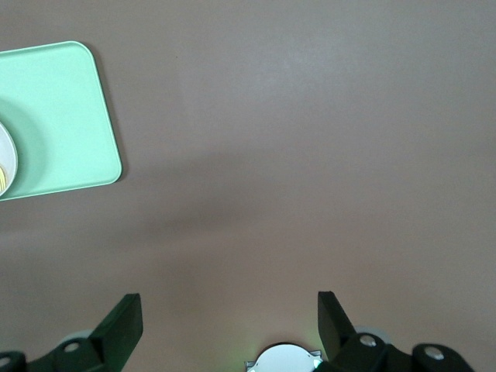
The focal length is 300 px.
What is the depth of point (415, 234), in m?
0.640
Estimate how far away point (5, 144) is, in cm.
57.5
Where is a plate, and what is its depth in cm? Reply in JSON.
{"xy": [8, 147], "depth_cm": 57.6}
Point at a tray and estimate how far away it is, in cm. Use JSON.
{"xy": [54, 114], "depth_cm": 56.5}
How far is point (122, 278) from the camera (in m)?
0.660
